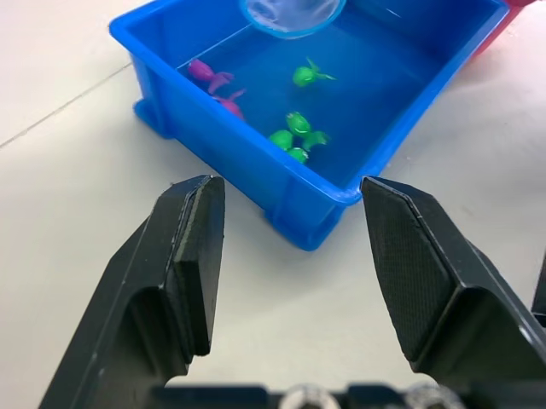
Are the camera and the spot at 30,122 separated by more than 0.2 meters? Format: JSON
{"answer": true}
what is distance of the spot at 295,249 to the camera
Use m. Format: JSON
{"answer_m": 0.232}
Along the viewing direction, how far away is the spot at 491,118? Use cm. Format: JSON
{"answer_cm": 34.5}
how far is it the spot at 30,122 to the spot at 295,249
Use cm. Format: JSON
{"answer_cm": 23.0}
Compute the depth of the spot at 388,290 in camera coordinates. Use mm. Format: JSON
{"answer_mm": 80}
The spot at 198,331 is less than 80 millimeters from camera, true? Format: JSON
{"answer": true}
